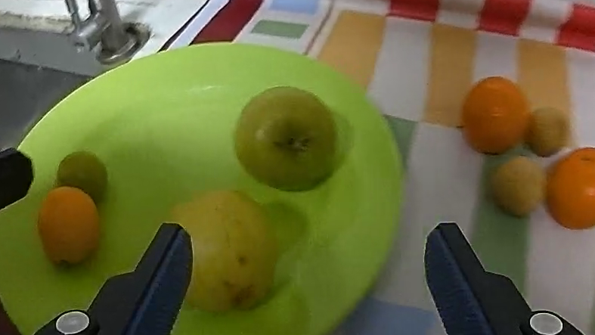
Query: Is the 10cm finger gap too small to fit the green apple located at (286, 135)?
a: No
b: Yes
Result: a: No
Query: In the picture, would the green apple located at (286, 135) be moved right or left to get to the small orange located at (585, 187)?
a: right
b: left
Result: a: right
Query: In the image, should the small orange located at (585, 187) move up or down to reach the green apple located at (286, 135)?
a: down
b: up
Result: b: up
